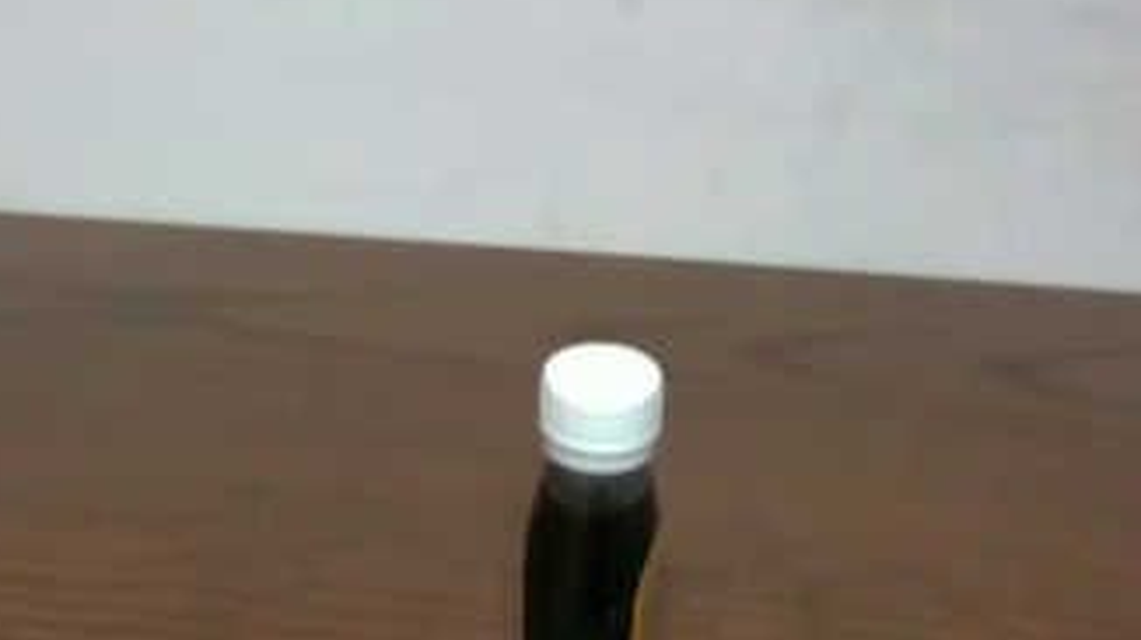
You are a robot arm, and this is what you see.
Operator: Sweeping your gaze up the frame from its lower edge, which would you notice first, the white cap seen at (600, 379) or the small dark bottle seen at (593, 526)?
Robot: the small dark bottle
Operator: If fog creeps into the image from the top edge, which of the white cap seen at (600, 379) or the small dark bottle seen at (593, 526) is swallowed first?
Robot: the white cap
